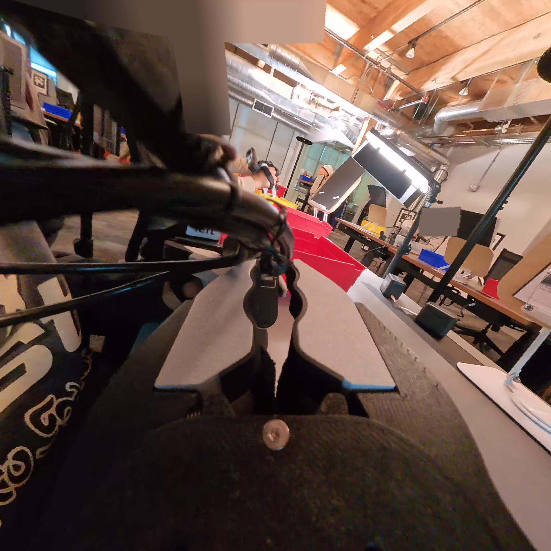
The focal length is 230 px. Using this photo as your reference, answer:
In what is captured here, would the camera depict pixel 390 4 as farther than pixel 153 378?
Yes

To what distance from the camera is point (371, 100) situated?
439.1 centimetres

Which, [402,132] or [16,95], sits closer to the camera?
[16,95]

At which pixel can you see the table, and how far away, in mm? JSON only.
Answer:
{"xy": [473, 406], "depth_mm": 368}

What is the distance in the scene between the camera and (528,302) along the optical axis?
422 mm

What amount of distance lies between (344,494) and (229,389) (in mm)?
38

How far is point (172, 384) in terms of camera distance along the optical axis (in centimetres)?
6.4

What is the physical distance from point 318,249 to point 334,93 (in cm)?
482.3

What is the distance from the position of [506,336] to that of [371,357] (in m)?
4.319

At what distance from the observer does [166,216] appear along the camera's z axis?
66mm

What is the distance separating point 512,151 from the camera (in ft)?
13.603

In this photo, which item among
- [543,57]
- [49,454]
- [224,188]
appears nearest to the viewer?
[224,188]

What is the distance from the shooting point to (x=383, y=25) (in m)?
3.065

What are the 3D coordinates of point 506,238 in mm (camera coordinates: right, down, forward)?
(3911, -624, 3911)

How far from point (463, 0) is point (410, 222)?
8.534ft

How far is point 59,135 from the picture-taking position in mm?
2409

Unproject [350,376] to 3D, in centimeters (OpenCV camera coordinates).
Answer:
(2.1, 2.9, 6.6)

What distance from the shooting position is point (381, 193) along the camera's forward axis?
266.5 cm
